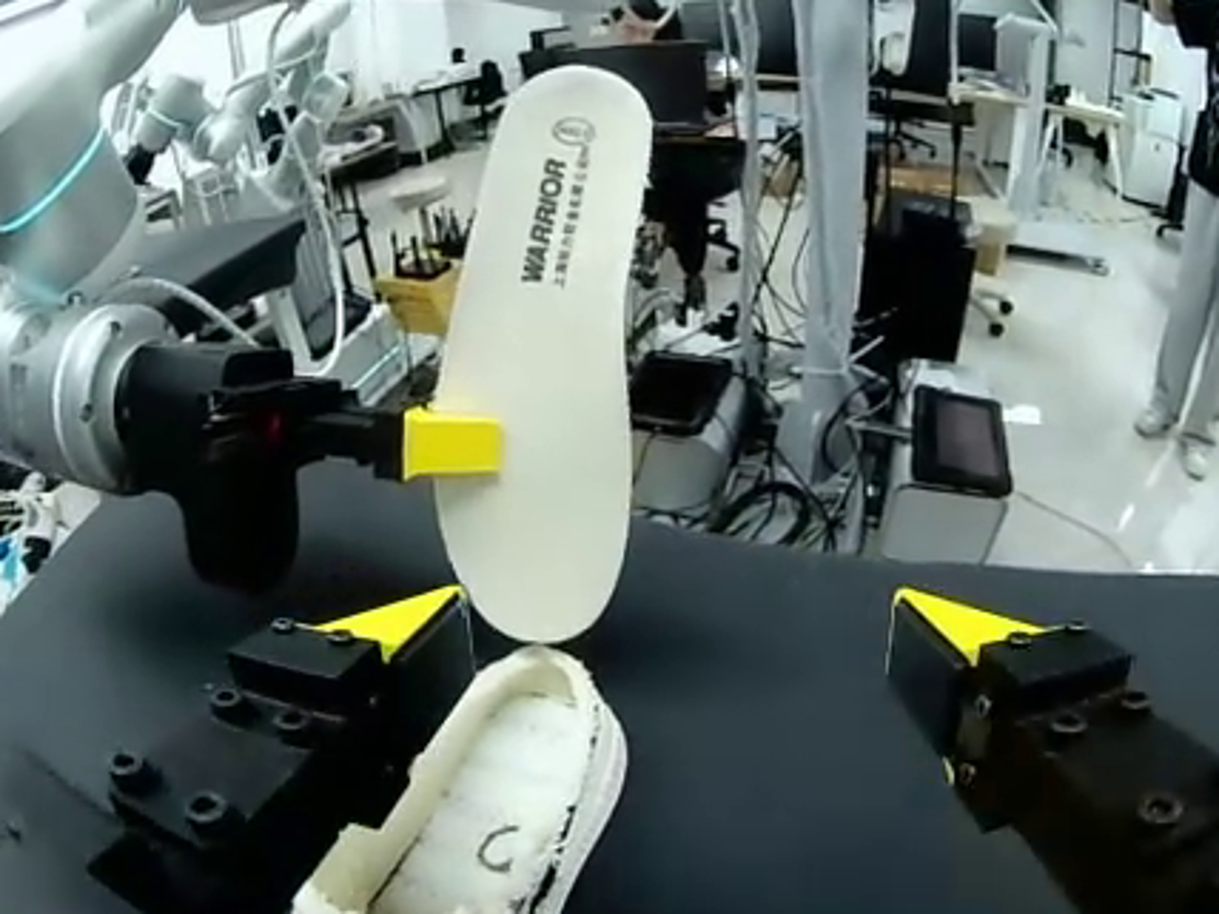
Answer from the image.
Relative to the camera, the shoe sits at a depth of 185 mm.
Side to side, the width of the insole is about 73 mm.
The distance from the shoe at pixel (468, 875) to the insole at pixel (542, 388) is 222 mm.
